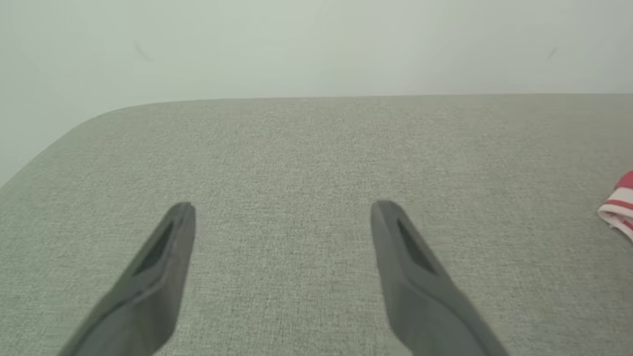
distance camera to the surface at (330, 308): 23 cm
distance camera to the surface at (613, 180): 31 cm
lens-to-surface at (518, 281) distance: 24 cm
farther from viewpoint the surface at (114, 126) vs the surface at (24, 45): the surface at (24, 45)
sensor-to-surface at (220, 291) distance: 24 cm
